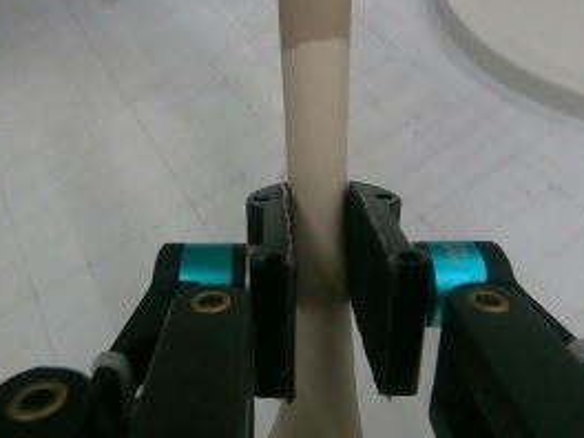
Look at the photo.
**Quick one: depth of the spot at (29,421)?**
Approximately 51mm

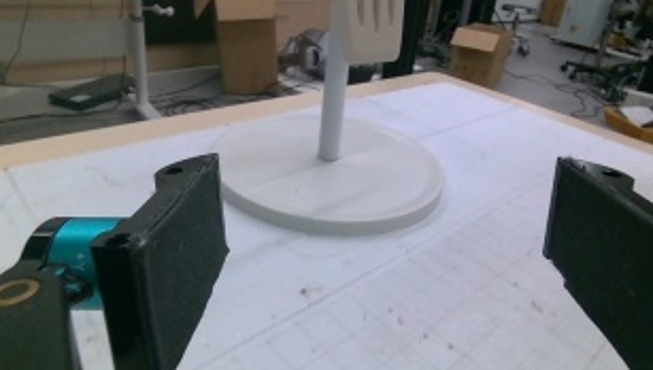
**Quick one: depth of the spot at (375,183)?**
Approximately 389mm

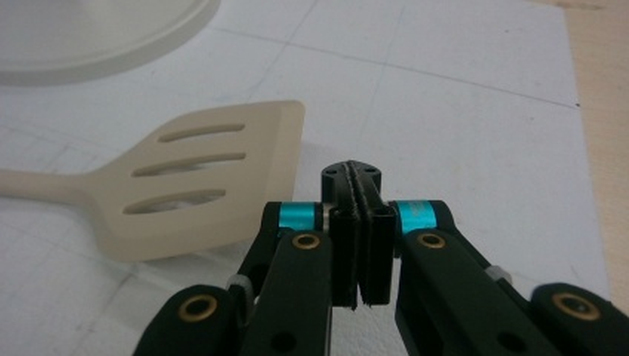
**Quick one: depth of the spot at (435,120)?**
Approximately 191mm

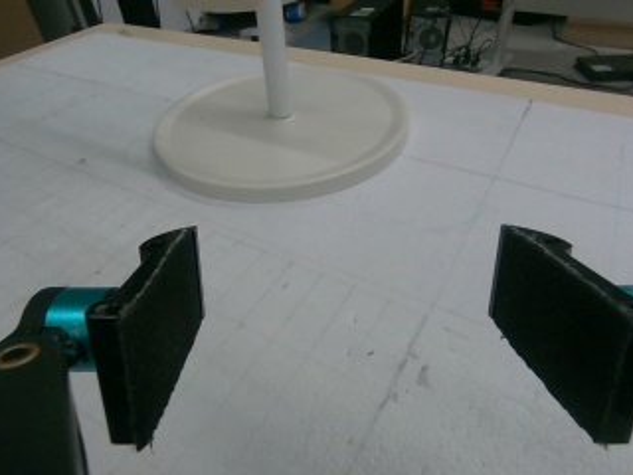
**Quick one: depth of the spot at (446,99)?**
Approximately 386mm

